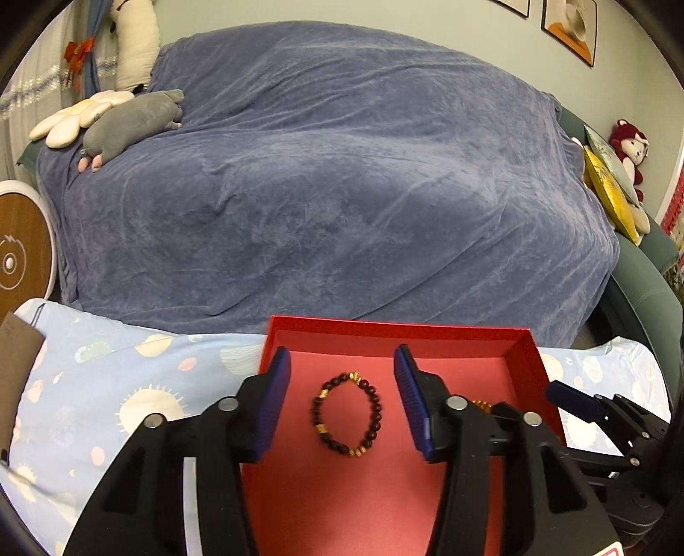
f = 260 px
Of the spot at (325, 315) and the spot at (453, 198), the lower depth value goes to the spot at (453, 198).
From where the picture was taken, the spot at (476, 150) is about 76 centimeters away.
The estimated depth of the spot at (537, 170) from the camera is 75 centimeters.
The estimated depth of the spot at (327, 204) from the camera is 56 centimeters.
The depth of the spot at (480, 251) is 61 centimeters.
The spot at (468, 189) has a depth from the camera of 58 centimeters.
